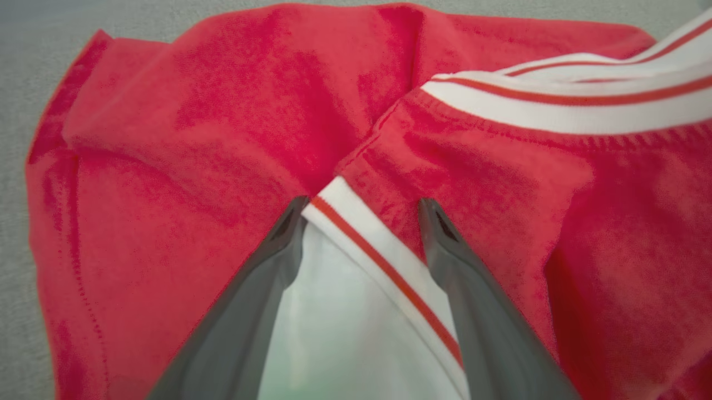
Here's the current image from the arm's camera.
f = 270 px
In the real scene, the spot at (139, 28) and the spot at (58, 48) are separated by 0.045 meters, point to point.
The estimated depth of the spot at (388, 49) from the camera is 0.132 meters.
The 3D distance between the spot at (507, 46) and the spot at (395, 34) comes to 0.062 meters.
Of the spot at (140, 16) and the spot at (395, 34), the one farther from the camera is the spot at (140, 16).
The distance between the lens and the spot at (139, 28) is 0.156 meters.
